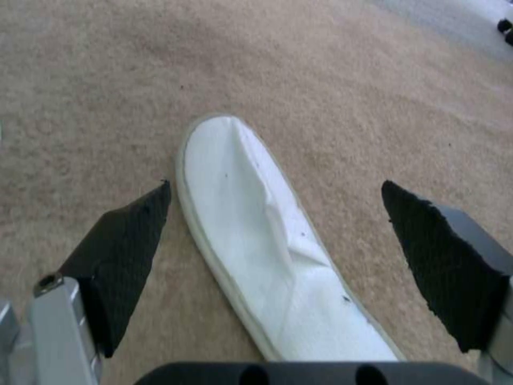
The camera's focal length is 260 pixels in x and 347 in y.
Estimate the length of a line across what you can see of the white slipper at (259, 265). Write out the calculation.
Physical span: about 10.1 cm
Edge pixels: (222, 290), (314, 230)
Span in pixels = sqrt((314 - 222)^2 + (290 - 230)^2) = 110 px
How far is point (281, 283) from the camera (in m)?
0.205
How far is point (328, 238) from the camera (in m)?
0.272
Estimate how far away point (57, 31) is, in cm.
30.4
